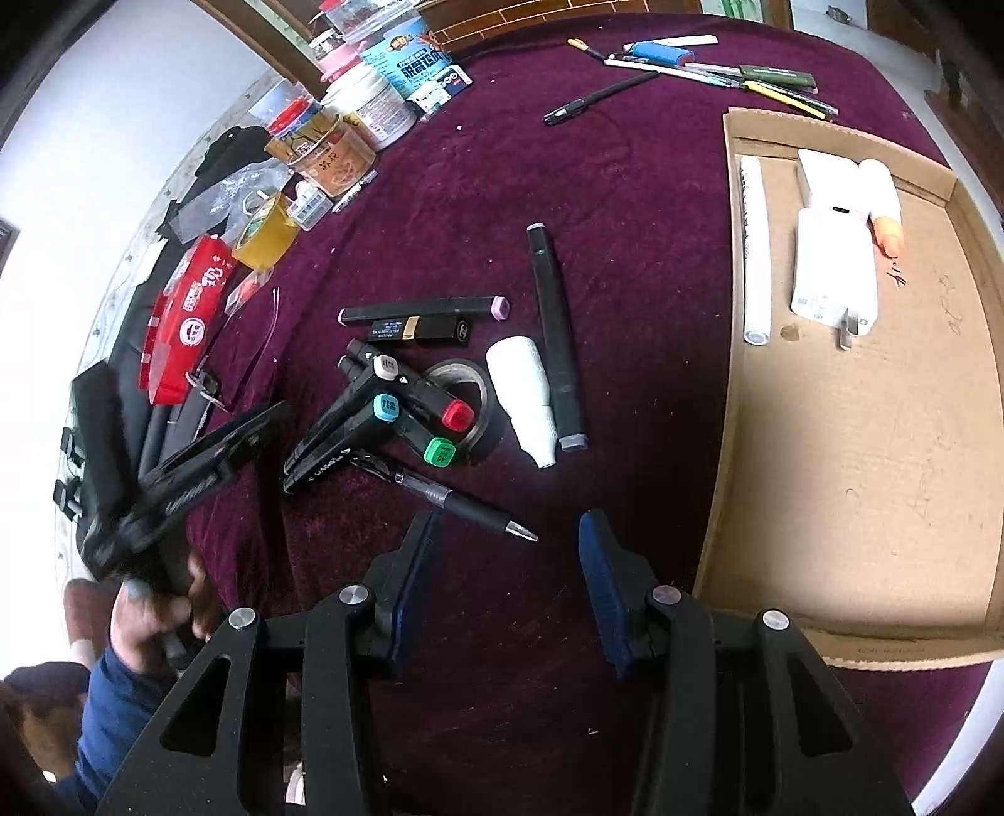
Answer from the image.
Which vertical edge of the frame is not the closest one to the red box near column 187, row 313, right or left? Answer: right
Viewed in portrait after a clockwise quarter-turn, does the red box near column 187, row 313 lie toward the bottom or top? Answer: top
